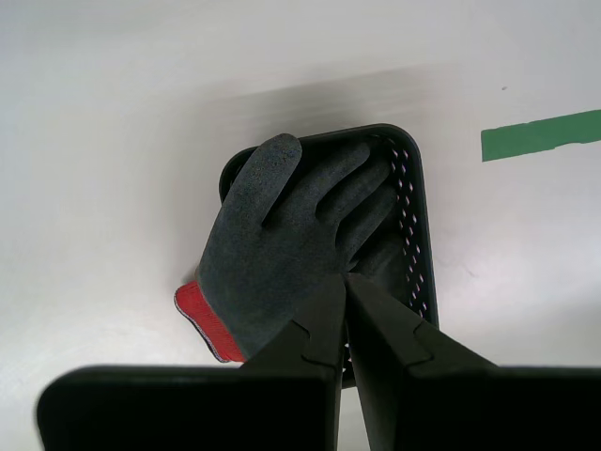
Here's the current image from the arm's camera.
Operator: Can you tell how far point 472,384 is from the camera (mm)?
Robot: 39 mm
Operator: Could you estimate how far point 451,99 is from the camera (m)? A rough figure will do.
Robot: 0.28 m
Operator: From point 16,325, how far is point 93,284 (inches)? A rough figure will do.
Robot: 3 in
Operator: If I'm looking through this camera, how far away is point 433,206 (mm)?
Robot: 302 mm
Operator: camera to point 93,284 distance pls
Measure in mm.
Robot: 308 mm
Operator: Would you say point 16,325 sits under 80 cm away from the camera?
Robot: yes
